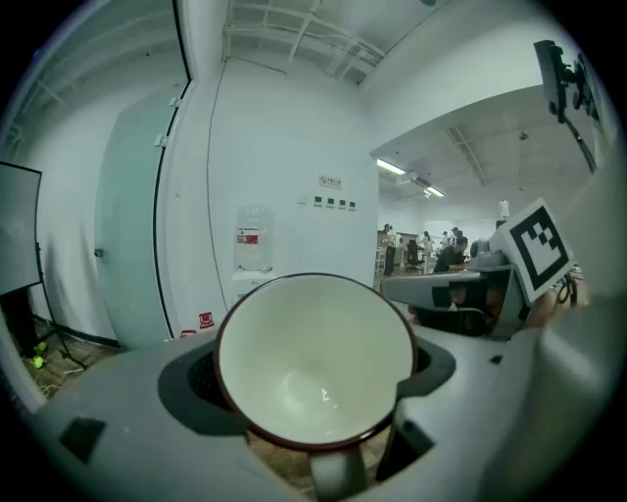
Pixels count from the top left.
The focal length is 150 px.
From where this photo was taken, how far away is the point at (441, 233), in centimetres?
467.2

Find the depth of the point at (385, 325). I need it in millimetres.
75

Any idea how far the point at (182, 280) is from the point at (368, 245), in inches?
73.3

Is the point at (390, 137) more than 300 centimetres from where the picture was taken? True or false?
False

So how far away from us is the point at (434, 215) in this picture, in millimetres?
4972

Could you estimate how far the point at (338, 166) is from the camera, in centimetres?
139.4

